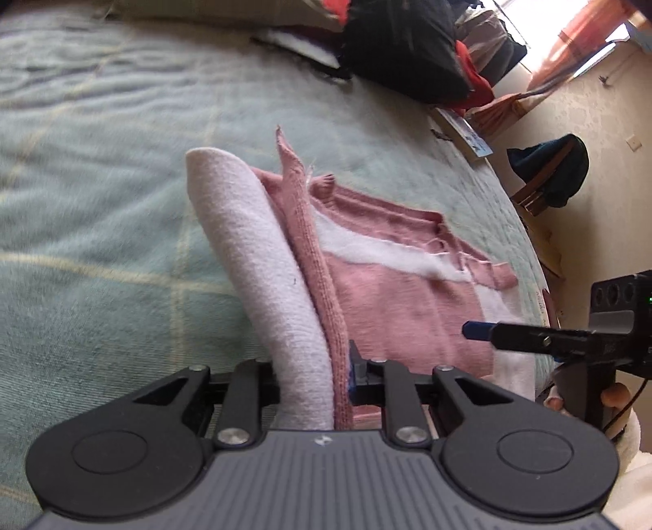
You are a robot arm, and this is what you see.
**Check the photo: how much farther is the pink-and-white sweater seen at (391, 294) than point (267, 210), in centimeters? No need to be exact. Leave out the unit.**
13

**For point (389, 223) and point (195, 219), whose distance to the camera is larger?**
point (389, 223)

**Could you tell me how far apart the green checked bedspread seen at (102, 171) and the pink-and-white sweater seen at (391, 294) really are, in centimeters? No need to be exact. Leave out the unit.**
26

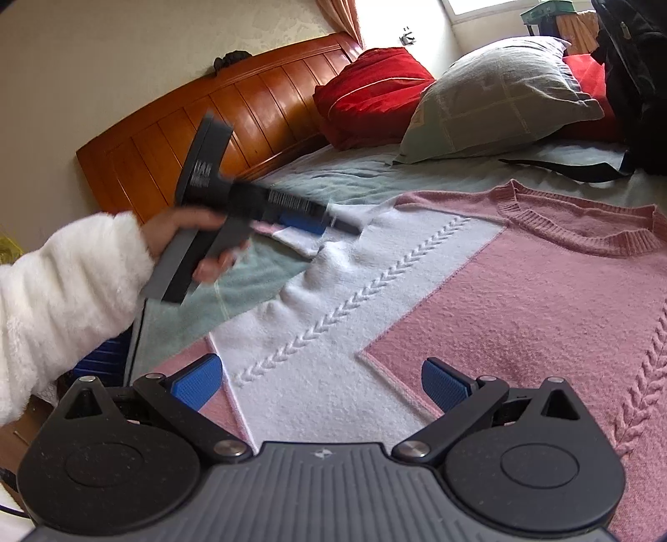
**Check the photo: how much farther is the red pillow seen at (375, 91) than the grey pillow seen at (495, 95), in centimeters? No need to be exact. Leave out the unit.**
51

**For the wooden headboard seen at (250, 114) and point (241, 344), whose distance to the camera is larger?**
wooden headboard seen at (250, 114)

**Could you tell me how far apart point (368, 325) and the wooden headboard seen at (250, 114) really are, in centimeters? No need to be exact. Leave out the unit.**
127

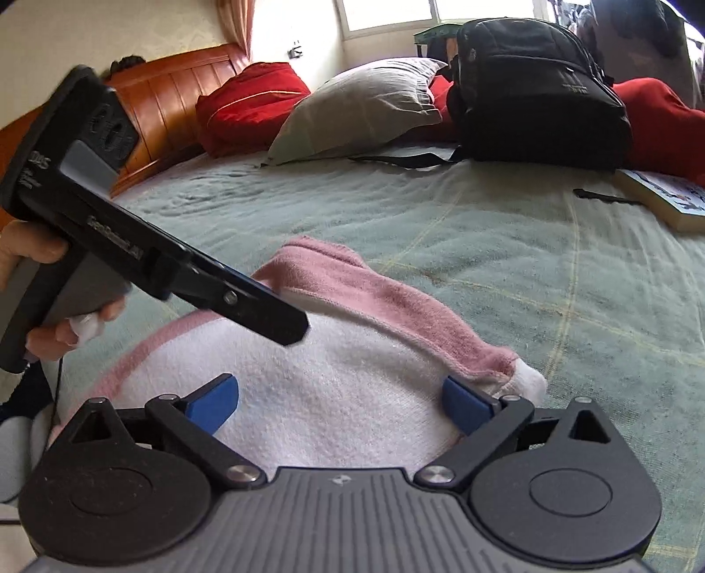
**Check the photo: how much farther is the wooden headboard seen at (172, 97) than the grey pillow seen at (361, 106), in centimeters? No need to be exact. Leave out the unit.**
52

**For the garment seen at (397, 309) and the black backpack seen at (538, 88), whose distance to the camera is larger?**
black backpack

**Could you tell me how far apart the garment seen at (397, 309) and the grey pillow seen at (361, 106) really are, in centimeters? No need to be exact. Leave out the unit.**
62

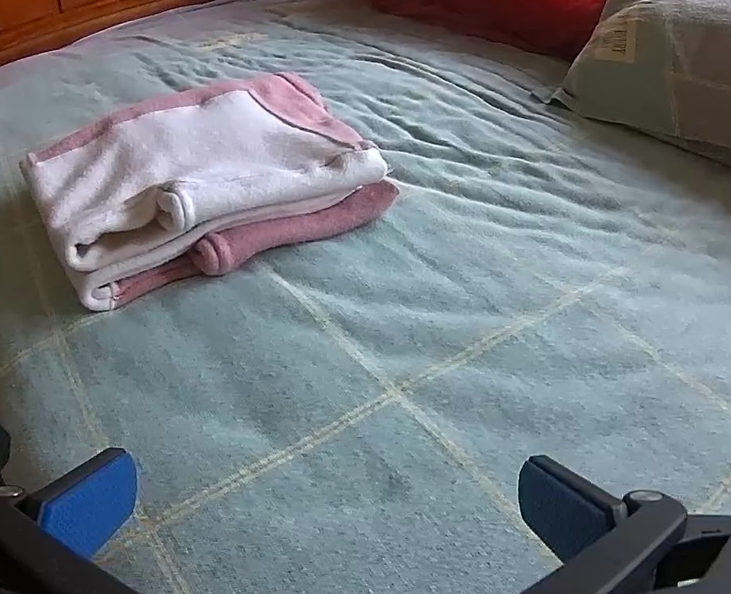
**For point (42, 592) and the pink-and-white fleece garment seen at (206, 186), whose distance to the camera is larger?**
pink-and-white fleece garment seen at (206, 186)

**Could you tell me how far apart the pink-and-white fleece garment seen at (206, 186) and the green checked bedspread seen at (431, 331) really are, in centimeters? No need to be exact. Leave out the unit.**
17

